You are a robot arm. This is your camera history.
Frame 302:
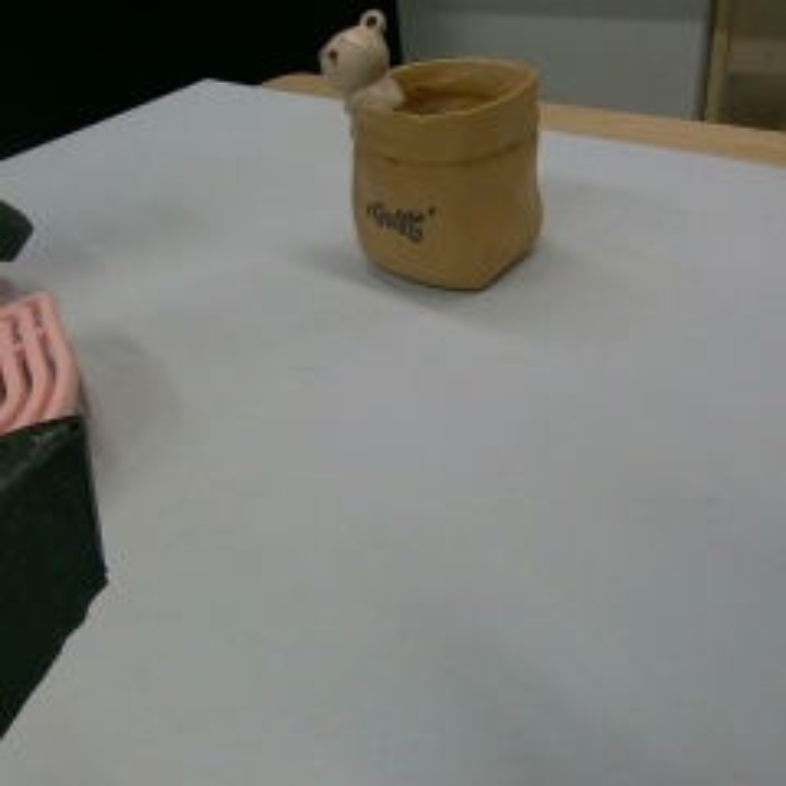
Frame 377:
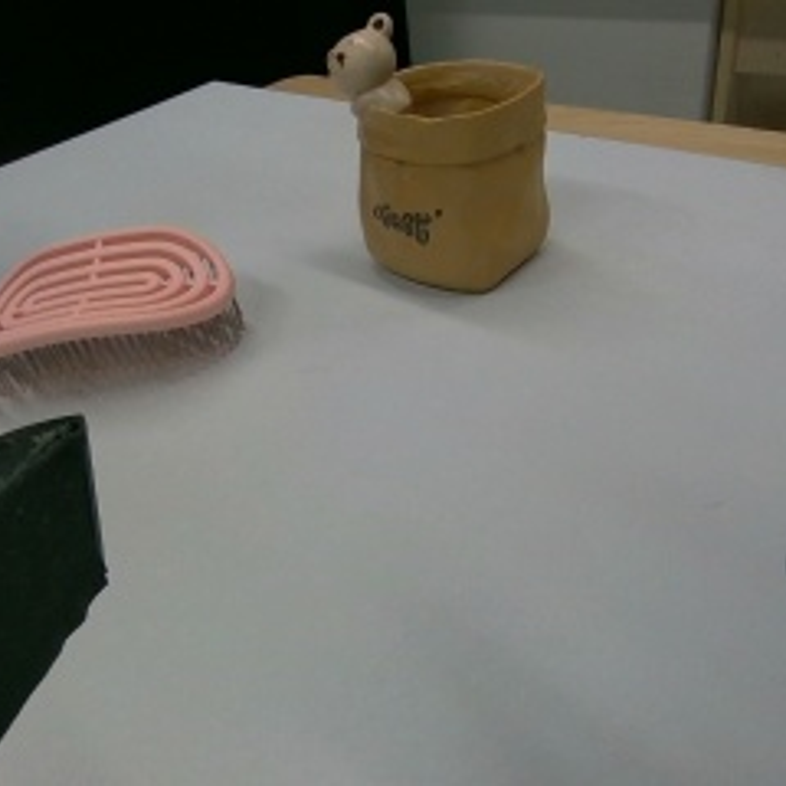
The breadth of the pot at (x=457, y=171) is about 2.9 in.
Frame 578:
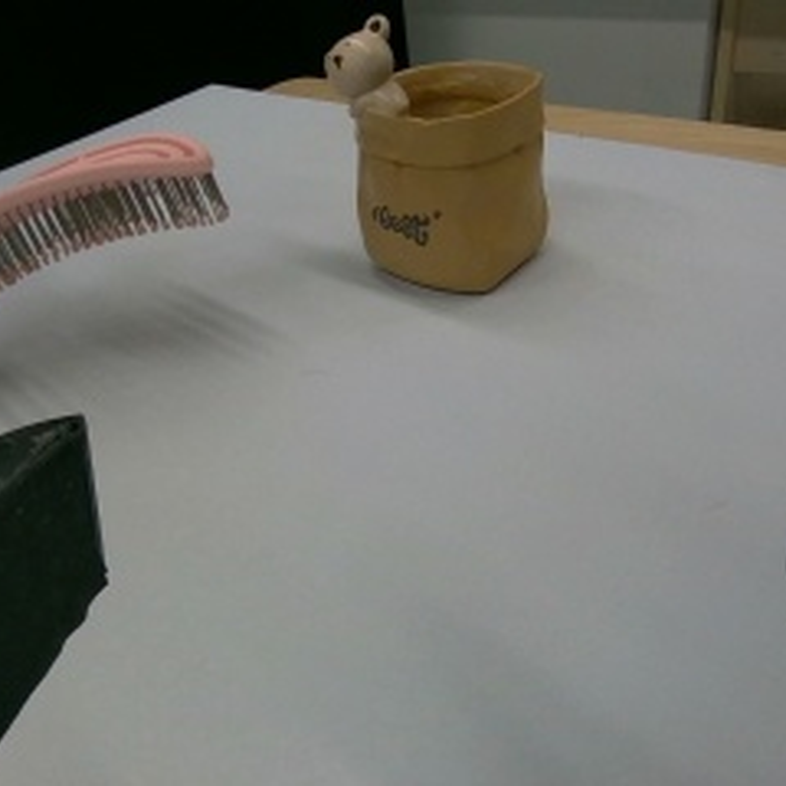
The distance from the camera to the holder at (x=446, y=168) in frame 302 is 10.7 in.
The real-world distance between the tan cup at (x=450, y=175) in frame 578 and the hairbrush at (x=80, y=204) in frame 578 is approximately 5.6 in.
